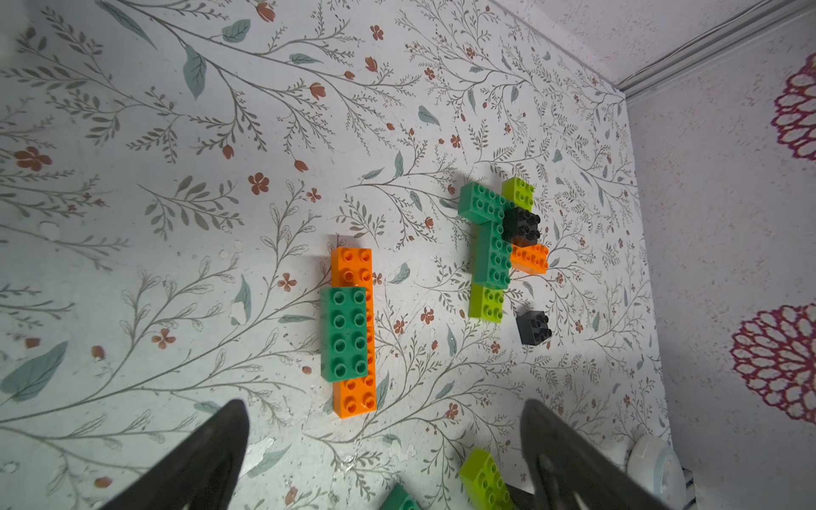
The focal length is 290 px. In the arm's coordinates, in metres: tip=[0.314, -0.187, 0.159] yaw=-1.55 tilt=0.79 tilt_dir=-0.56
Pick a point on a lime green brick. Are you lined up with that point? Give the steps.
Lime green brick: at (480, 475)
Going straight down, the gripper lands at: (295, 349)
Gap right in the picture: about 0.175 m
Gap up in the picture: about -0.120 m
Picture right, in the arm's axes = (cos(yaw), sin(yaw)) = (cos(-1.55), sin(-1.55)) = (0.021, -1.000)
Picture up, in the arm's axes = (-sin(yaw), cos(yaw)) = (1.000, 0.021)
Move = gap right * picture right + gap up * picture up = 0.175 * (0.021, -1.000) + (-0.120) * (1.000, 0.021) = (-0.116, -0.178) m
Goal = tip + move = (0.314, -0.187) + (-0.116, -0.178) = (0.198, -0.365) m
Distance to move = sqrt((-0.116)^2 + (-0.178)^2) = 0.212 m
Lined up (within 0.02 m)? 0.212 >= 0.02, so no
